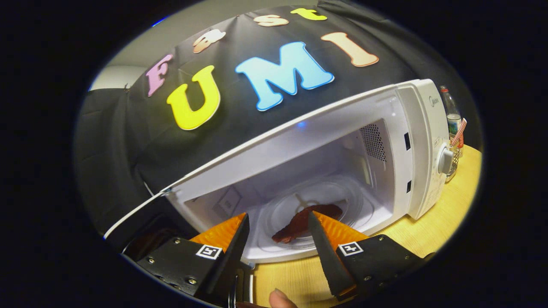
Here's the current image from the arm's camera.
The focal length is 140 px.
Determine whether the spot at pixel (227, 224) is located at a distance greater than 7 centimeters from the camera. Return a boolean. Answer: true
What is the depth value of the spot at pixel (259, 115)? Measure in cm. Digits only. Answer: 50.5
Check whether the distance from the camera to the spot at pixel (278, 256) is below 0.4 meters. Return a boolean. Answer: true
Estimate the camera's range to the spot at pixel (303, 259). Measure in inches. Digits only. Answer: 7.2
